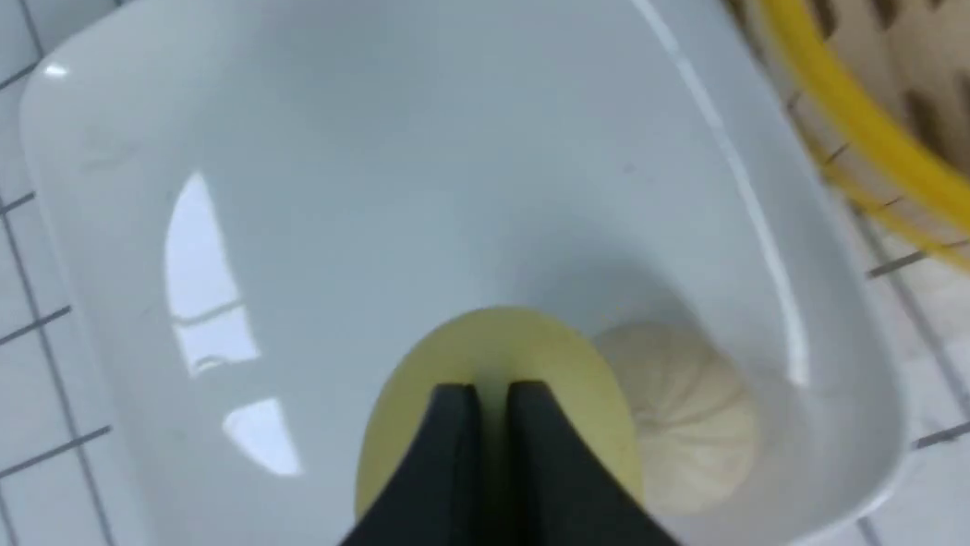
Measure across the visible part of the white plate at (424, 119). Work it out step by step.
True size ≈ 24.3 cm
Opposite edges: (103, 369), (793, 138)
Size in pixels = √((793 - 103)² + (369 - 138)²) = 728 px
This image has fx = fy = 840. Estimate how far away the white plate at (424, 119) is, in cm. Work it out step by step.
Depth = focal length · true size / size in pixels = 840 · 24.3 / 728 = 28.0 cm
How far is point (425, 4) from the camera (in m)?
0.295
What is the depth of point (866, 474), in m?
0.219
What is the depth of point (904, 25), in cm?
22.8
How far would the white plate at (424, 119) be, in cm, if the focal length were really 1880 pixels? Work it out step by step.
Depth = focal length · true size / size in pixels = 1880 · 24.3 / 728 = 62.8 cm
